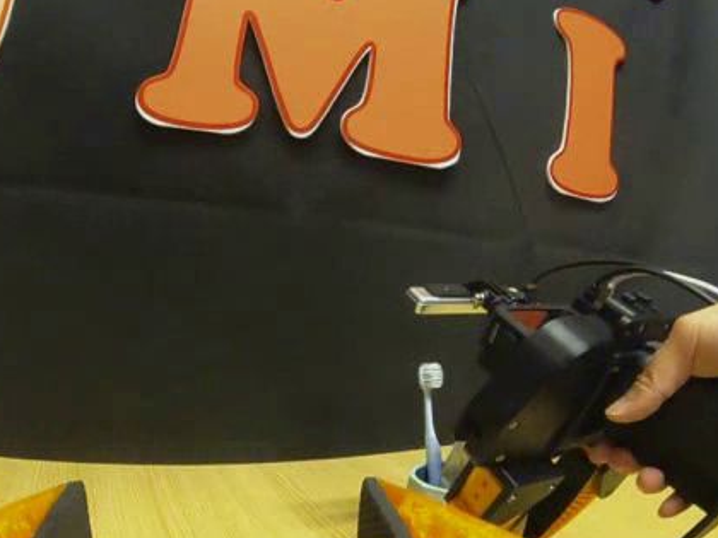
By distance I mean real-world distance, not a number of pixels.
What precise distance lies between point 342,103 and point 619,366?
42.0 centimetres

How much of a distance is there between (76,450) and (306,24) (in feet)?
1.921

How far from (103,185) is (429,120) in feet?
1.220

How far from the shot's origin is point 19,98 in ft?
1.353

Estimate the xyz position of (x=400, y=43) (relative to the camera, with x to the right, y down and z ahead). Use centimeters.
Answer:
(6.0, -28.8, 57.9)

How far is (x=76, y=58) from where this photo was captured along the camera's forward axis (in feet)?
1.411

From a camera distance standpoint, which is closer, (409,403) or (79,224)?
(79,224)

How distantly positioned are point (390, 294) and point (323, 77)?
0.288m

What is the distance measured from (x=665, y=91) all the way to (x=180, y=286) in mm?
889

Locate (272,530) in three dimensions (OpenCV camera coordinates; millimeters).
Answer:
(-70, 292, 479)

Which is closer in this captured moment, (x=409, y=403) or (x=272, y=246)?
(x=272, y=246)

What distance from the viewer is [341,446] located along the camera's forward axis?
25.86 inches

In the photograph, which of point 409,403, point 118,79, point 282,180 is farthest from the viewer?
point 409,403

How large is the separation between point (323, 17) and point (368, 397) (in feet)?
1.649

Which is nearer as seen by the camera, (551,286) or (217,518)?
(217,518)

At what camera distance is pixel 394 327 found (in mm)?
657

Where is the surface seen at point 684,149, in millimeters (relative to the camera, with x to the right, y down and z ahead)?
(621, -235, 867)

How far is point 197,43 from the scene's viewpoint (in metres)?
0.477

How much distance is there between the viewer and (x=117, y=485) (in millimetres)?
502

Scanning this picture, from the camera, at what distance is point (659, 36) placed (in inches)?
32.11

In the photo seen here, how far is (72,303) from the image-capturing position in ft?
1.571

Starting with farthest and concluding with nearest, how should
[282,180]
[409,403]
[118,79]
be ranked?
[409,403] → [282,180] → [118,79]

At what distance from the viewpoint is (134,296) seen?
0.507 meters
